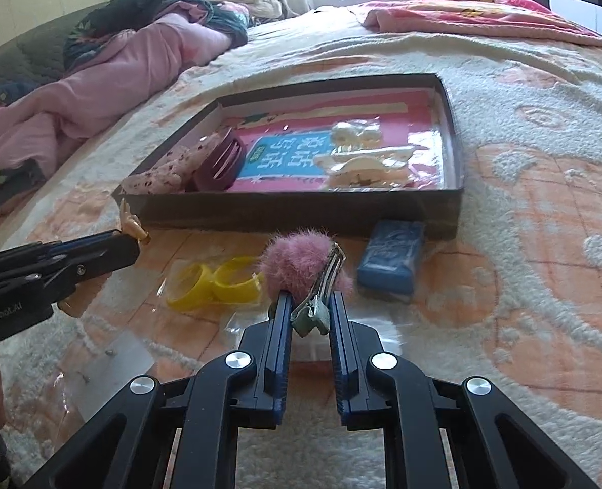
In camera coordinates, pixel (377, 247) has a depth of 0.163 m.
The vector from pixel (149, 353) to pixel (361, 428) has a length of 0.142 m.
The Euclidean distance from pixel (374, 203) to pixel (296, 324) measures 0.092 m.
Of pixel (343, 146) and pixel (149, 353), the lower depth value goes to pixel (149, 353).
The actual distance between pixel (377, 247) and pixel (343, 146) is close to 0.103 m.
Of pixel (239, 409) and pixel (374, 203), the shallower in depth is pixel (239, 409).
